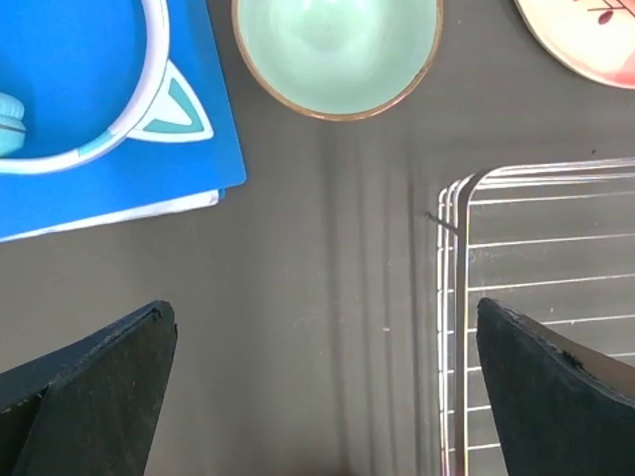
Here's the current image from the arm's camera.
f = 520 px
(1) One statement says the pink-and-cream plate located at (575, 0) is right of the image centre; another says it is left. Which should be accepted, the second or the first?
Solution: the first
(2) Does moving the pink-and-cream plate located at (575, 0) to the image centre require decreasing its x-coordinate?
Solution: yes
